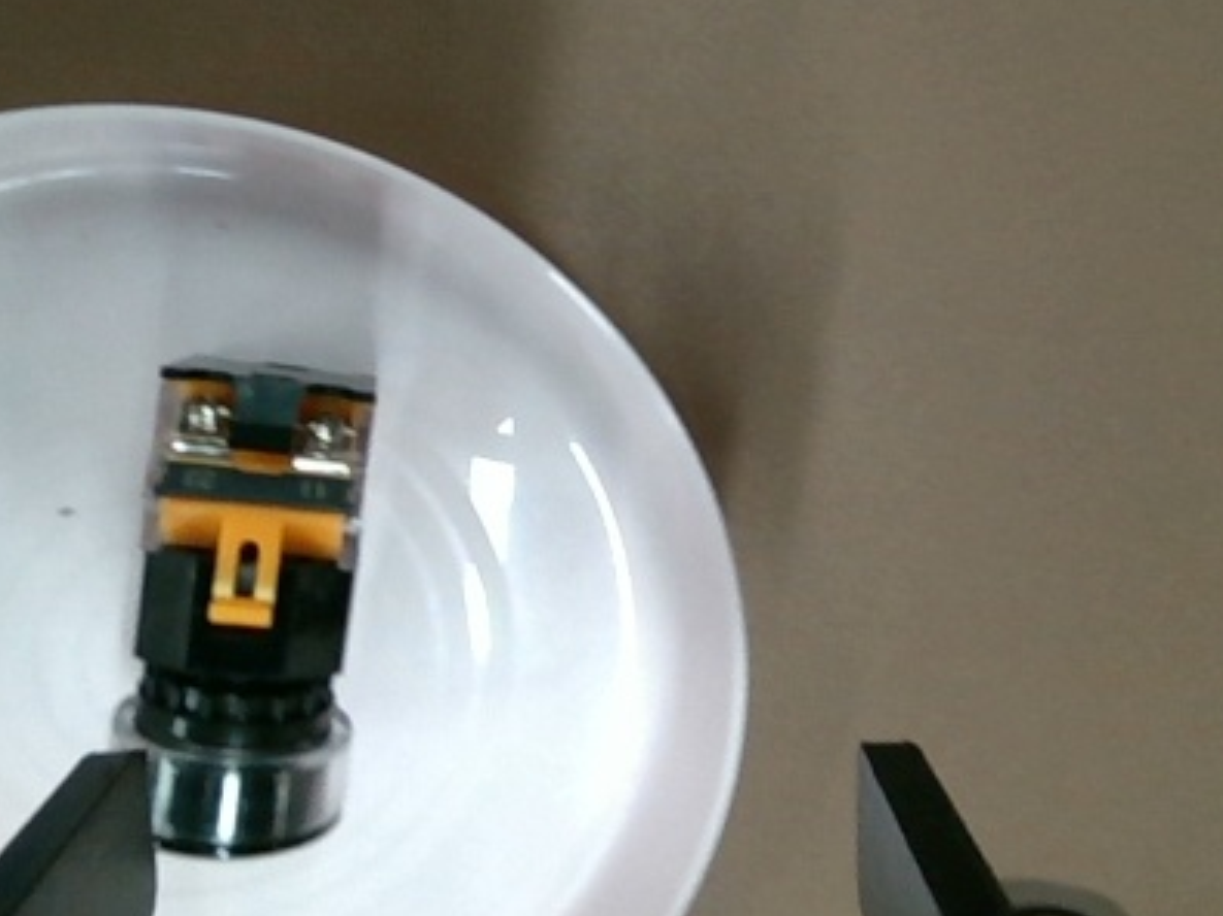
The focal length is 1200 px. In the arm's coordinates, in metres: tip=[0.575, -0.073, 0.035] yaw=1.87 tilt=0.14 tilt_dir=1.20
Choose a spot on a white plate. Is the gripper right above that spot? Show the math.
White plate: pixel (577, 512)
Where the gripper would land: (489, 642)
Offset right in the image ≈ 0.015 m
Offset up in the image ≈ 0.022 m
Image right, in the arm's axes = (cos(yaw), sin(yaw)) = (cos(1.87), sin(1.87)) = (-0.295, 0.956)
Image up, in the arm's axes = (-sin(yaw), cos(yaw)) = (-0.956, -0.295)
Move = offset right * image right + offset up * image up = 0.015 * (-0.295, 0.956) + 0.022 * (-0.956, -0.295) = (-0.025, 0.008) m
Target = tip + move = (0.575, -0.073) + (-0.025, 0.008) = (0.550, -0.065) m
Length of the move = sqrt((-0.025)^2 + 0.008^2) = 0.026 m
Lined up (within 0.02 m)? 0.026 >= 0.02, so no
